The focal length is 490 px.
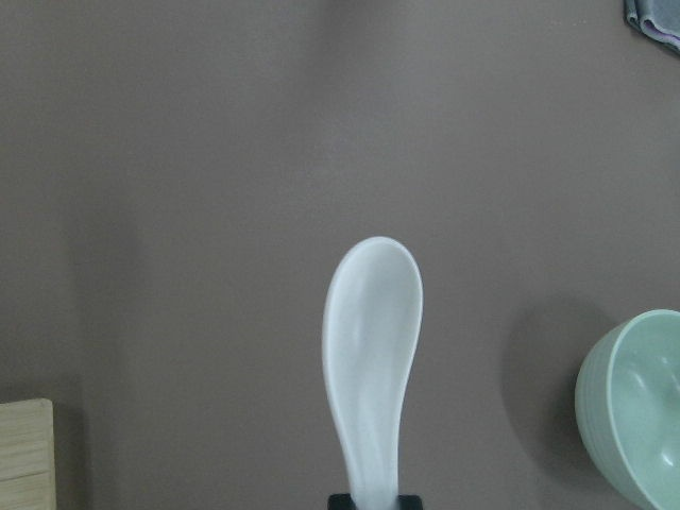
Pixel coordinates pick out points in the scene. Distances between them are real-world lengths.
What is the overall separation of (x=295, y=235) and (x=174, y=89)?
0.123 meters

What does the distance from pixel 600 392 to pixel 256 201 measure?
9.57 inches

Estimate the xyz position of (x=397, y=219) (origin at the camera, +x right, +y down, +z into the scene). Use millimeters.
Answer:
(40, -27, 347)

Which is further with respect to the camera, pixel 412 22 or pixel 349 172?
pixel 412 22

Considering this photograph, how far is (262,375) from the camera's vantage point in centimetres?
28.5

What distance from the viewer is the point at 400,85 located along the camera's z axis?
38.5cm

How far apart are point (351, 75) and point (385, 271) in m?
0.230

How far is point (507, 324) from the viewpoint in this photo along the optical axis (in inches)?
13.84

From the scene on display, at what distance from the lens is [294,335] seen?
29.8 centimetres

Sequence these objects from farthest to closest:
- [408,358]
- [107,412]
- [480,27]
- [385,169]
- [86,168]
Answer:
[480,27]
[385,169]
[86,168]
[107,412]
[408,358]

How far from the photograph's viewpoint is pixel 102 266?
27.3 cm

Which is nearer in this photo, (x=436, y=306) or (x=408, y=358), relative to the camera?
(x=408, y=358)

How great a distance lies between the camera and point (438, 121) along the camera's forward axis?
0.387 m

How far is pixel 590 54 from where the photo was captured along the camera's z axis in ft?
1.570

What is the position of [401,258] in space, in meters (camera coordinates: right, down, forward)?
(0.039, 0.000, 0.318)

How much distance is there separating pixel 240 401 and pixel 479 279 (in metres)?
0.186

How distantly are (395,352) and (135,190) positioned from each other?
0.644 feet

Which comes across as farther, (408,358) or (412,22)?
(412,22)

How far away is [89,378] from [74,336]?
24mm

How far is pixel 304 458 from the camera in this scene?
0.914 feet

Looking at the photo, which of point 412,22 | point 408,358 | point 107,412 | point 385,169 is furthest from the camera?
point 412,22

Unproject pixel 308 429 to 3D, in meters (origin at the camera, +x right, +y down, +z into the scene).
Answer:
(-0.018, 0.099, 0.284)

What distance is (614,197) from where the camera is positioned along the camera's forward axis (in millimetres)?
430
